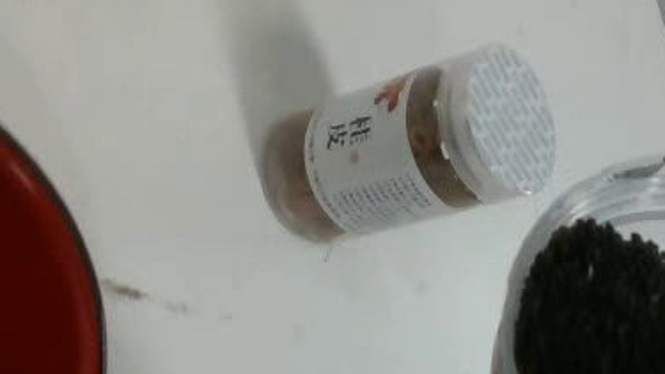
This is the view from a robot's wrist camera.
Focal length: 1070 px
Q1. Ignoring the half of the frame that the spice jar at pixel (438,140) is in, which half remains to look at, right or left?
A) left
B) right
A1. A

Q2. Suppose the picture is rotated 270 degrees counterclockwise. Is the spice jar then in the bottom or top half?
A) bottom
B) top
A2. A

